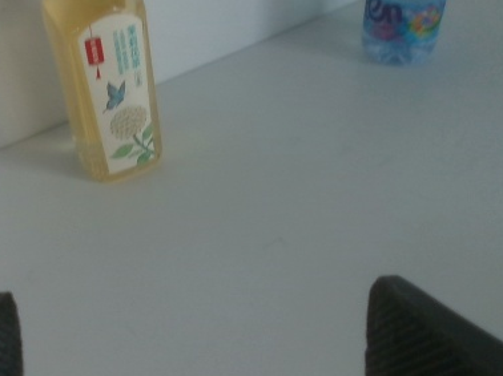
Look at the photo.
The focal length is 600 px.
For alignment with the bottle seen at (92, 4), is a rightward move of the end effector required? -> nope
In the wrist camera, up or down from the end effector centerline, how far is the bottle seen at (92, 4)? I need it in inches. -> up 1.5 inches
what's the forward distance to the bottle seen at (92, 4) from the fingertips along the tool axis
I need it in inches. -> 11.3 inches
